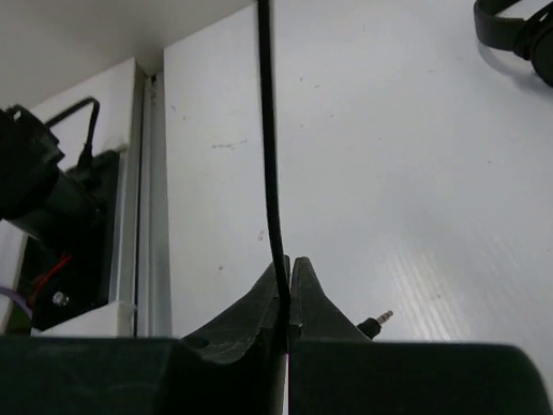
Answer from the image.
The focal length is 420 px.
Estimate the extra distance from the camera to point x=323, y=18 compared with point x=220, y=276. Use a full sentence.
Compared with point x=220, y=276, point x=323, y=18 is farther from the lens by 16.1 centimetres.
Are the camera and point x=438, y=270 separated by more than 17 centimetres?
Yes
Not the pixel distance, the real one: how far is point x=415, y=294 from point x=304, y=218? Tell me briefly.
Between point x=415, y=294 and point x=304, y=218, the distance is 10.6 centimetres.
I'd like the distance from the camera to point x=243, y=124. Tell me briefly.
The z-distance from the camera to point x=243, y=124 is 42.9 centimetres.
distance camera point x=415, y=294
Tell me briefly.
Judging by eye, point x=415, y=294 is 25.8 centimetres from the camera.
